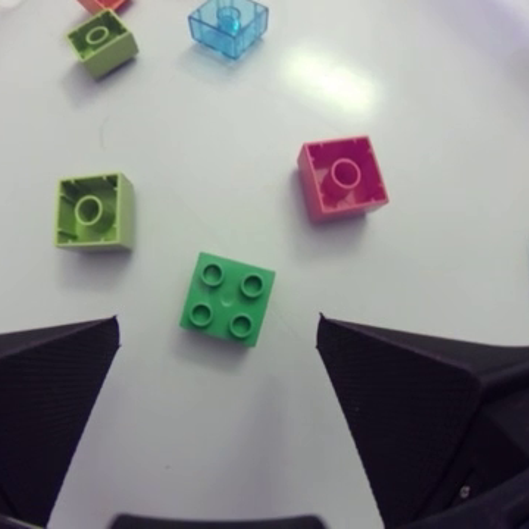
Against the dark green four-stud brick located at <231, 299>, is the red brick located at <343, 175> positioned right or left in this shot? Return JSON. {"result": "right"}
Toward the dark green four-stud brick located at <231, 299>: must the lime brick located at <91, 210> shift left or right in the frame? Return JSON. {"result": "right"}
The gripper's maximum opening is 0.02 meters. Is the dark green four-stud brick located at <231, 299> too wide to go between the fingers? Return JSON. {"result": true}
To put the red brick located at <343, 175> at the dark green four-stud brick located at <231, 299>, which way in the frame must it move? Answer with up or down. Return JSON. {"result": "down"}
